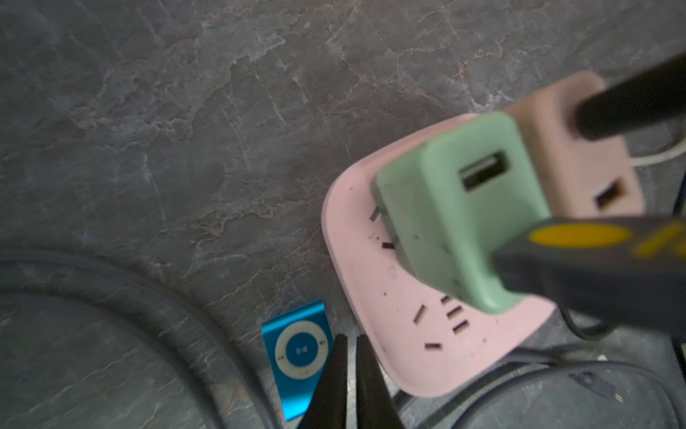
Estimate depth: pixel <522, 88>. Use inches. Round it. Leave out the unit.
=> 6
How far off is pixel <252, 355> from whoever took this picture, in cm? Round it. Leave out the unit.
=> 11
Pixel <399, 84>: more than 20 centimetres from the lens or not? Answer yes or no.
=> No
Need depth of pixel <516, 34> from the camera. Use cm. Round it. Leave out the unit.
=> 15
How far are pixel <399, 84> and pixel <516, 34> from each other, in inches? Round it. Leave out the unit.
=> 3
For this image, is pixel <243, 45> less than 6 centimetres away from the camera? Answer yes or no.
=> No
